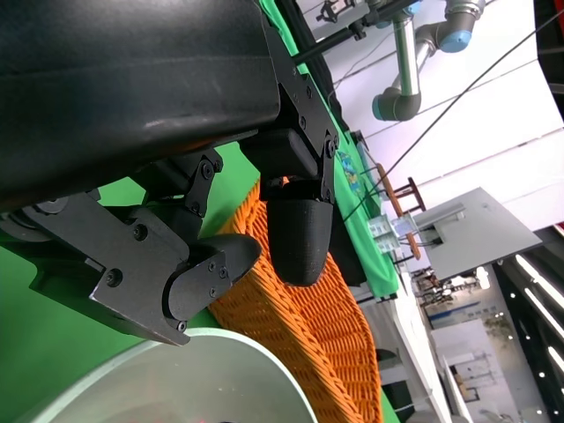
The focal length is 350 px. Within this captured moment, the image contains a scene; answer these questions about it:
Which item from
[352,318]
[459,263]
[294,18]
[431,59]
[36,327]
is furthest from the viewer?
[431,59]

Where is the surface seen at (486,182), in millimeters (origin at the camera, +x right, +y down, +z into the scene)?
(1083, -160, 1857)

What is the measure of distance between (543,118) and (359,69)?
94.7 centimetres

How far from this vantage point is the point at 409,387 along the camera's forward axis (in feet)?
3.584

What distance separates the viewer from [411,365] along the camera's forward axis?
1064 millimetres

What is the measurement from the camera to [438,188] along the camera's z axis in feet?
6.205

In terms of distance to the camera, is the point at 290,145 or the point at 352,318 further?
the point at 352,318

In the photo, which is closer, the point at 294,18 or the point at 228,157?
the point at 228,157

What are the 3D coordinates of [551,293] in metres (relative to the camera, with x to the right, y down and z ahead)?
(3.660, 1.134, 4.719)

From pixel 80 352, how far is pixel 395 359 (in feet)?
3.592

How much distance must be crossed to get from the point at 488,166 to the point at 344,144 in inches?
45.26

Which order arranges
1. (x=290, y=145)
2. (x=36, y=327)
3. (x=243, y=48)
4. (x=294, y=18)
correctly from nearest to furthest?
(x=243, y=48), (x=290, y=145), (x=36, y=327), (x=294, y=18)

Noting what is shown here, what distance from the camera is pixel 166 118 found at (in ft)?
0.212

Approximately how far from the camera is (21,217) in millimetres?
67

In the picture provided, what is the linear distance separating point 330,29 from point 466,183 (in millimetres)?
1132

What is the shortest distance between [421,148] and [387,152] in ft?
0.621

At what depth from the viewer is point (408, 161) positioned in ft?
6.117

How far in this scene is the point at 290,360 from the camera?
300mm

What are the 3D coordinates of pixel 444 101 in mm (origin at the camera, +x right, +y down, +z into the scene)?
(812, -571, 1768)

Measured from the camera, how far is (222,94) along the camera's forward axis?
3.04 inches

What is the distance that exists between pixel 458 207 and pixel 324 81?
2.471ft

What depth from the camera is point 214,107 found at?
0.075 metres

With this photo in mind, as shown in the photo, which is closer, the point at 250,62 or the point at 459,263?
the point at 250,62
